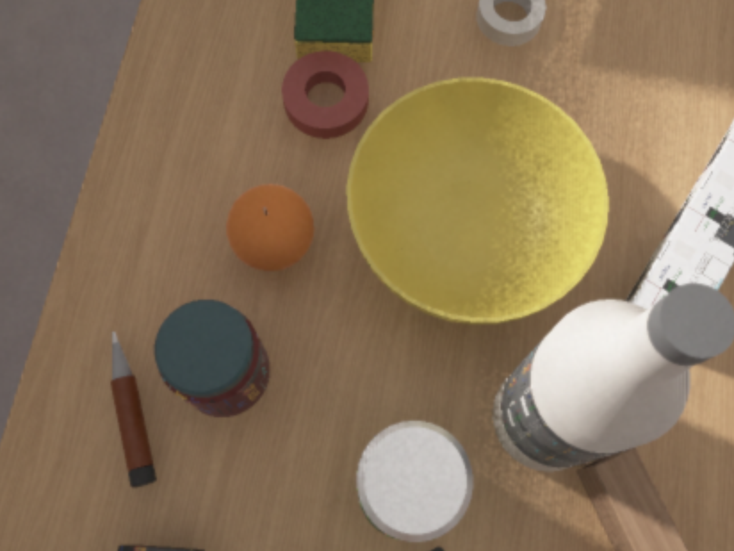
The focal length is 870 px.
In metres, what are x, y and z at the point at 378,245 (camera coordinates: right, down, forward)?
(0.008, -0.022, 0.633)

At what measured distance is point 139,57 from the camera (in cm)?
70.5

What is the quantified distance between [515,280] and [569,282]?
0.056 metres

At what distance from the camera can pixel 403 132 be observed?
646mm

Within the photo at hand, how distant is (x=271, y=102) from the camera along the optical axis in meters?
0.695

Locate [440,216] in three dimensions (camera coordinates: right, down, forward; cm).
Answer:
(5.7, -4.5, 66.4)

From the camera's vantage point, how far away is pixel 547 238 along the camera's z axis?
648 millimetres

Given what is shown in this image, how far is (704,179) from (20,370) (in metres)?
0.973

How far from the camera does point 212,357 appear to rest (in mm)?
539

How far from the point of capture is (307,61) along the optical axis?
684 mm

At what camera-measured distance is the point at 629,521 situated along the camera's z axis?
55.9cm

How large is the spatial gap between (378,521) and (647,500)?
0.189 m

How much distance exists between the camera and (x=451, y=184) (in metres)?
0.671

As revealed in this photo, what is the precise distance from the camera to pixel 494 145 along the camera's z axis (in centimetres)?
66.4

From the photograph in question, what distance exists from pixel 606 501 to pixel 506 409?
0.296 feet

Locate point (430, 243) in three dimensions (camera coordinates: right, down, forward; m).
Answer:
(0.048, -0.024, 0.658)
